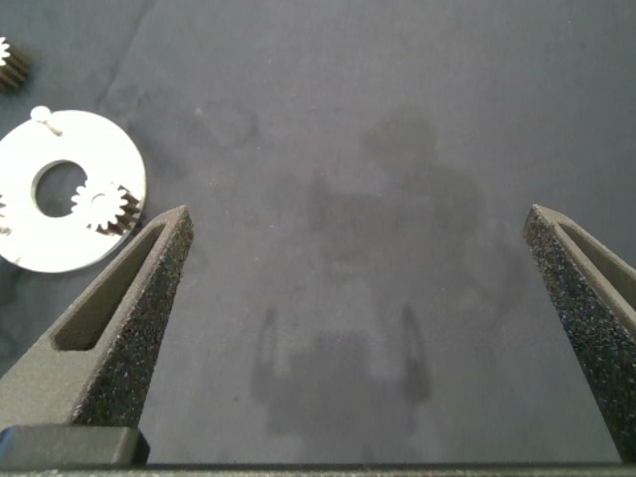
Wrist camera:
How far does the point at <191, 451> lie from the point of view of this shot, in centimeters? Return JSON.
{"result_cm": 31.3}
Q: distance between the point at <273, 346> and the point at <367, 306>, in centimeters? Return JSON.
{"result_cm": 7.8}
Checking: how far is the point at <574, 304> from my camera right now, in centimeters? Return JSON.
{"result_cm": 10.0}
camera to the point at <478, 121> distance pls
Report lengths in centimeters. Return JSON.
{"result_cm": 35.9}
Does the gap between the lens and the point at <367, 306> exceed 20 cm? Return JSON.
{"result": true}
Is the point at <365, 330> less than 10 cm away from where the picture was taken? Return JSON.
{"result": false}
